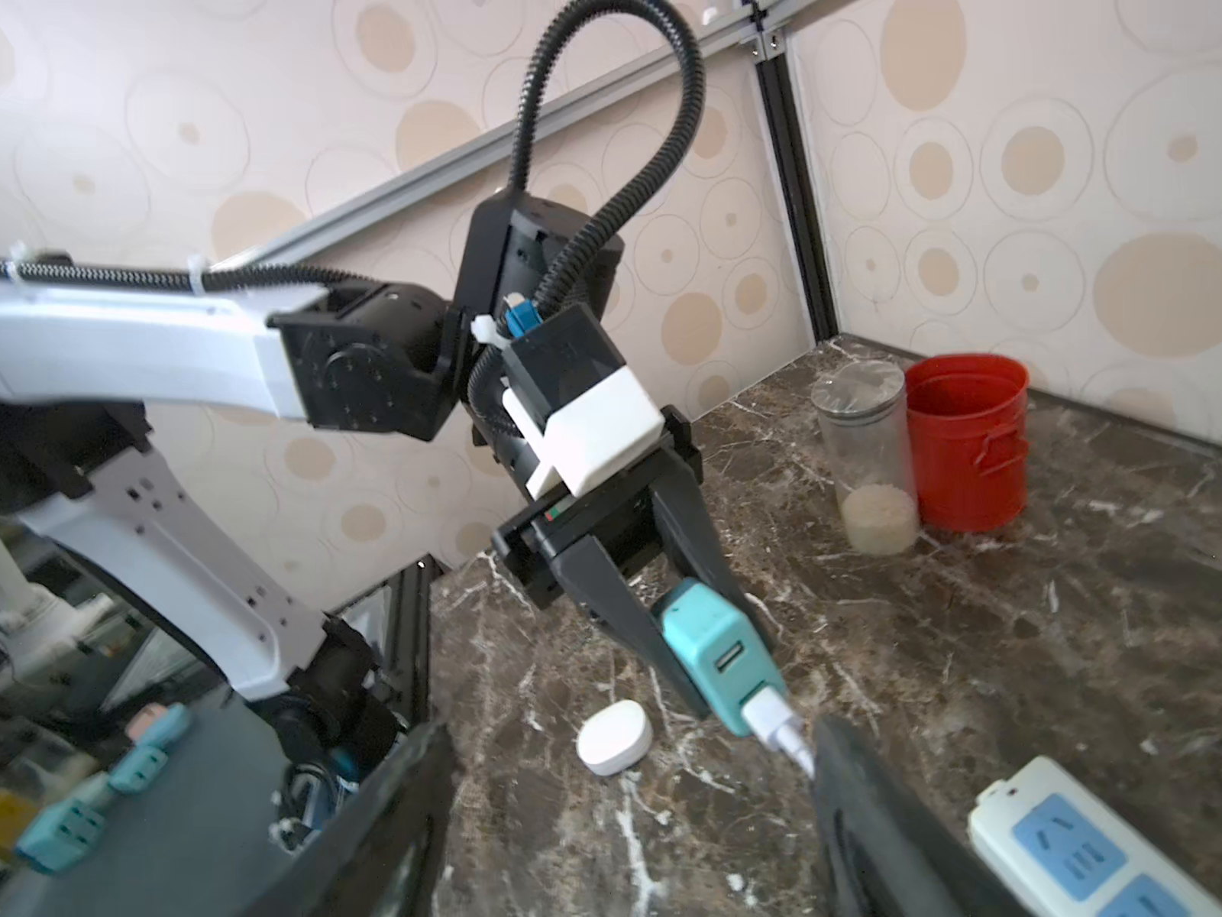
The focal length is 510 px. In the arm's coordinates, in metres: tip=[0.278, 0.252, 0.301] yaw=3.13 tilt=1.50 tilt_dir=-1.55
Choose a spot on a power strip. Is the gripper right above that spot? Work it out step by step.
Power strip: pixel (1069, 857)
Spot straight below the gripper: below the image
Error right in the image ≈ 0.117 m
Error up in the image ≈ 0.065 m
Image right, in the arm's axes = (cos(yaw), sin(yaw)) = (cos(3.13), sin(3.13)) = (-1.000, 0.012)
Image up, in the arm's axes = (-sin(yaw), cos(yaw)) = (-0.012, -1.000)
Move = error right × image right + error up × image up = 0.117 × (-1.000, 0.012) + 0.065 × (-0.012, -1.000) = (-0.118, -0.064) m
New position = tip + move = (0.278, 0.252) + (-0.118, -0.064) = (0.160, 0.188) m
Distance to move = √((-0.118)² + (-0.064)²) = 0.134 m
Lined up (within 0.02 m)? 0.134 ≥ 0.02, so no
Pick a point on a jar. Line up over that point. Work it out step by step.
Jar: pixel (855, 396)
Spot straight below the gripper: below the image
Error right in the image ≈ 0.125 m
Error up in the image ≈ 0.306 m
Image right, in the arm's axes = (cos(yaw), sin(yaw)) = (cos(3.13), sin(3.13)) = (-1.000, 0.012)
Image up, in the arm's axes = (-sin(yaw), cos(yaw)) = (-0.012, -1.000)
Move = error right × image right + error up × image up = 0.125 × (-1.000, 0.012) + 0.306 × (-0.012, -1.000) = (-0.129, -0.304) m
New position = tip + move = (0.278, 0.252) + (-0.129, -0.304) = (0.149, -0.052) m
Distance to move = √((-0.129)² + (-0.304)²) = 0.330 m
Lined up to begin with (within 0.02 m)? 0.330 ≥ 0.02, so no
